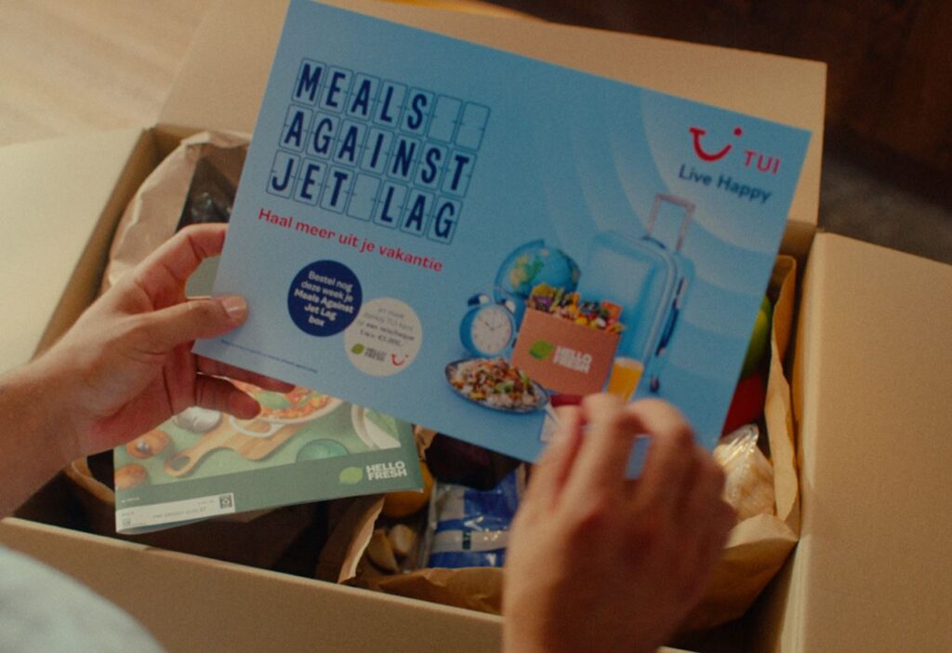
> Give your best guess for how wide the crumpled kraft paper @ <741, 548> is. Give it in centimeters.
24.5 cm
> How long would a straight line from the clear plastic packaging @ <471, 524> to the crumpled kraft paper @ <741, 548> be? Give it in centimeters.
15.6 cm
